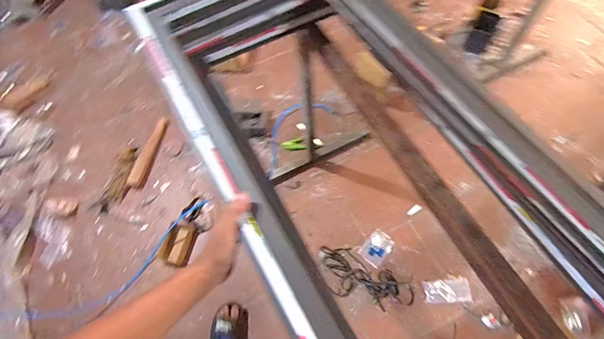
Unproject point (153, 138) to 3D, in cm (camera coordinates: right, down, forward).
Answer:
(-75.4, -15.8, 172.1)

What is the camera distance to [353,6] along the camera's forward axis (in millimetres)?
714

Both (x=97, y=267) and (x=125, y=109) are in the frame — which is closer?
(x=97, y=267)

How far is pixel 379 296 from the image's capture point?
1.367 metres

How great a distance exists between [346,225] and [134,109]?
51.76 inches

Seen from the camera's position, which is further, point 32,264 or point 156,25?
point 32,264

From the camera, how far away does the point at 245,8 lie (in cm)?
78.7

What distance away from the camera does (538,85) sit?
1805 millimetres

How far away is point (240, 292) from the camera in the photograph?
144.0 centimetres

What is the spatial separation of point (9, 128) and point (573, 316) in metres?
2.686

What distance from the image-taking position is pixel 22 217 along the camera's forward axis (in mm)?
1509

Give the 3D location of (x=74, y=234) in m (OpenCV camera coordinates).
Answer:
(-1.024, 0.293, 1.525)

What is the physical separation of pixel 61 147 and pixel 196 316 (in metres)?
1.087

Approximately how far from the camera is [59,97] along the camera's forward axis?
72.30 inches

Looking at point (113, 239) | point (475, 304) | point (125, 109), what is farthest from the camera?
point (125, 109)

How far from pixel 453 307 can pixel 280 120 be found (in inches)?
45.21

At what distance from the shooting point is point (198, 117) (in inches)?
22.02

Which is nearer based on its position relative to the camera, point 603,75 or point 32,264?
point 32,264

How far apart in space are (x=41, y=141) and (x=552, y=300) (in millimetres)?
2416

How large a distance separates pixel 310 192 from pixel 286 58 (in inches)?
30.50

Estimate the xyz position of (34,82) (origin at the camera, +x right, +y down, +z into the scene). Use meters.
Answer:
(-1.463, -0.475, 1.848)

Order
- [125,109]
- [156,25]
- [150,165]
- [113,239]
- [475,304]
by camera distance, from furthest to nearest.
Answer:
[125,109]
[150,165]
[113,239]
[475,304]
[156,25]

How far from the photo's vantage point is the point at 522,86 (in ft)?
6.044
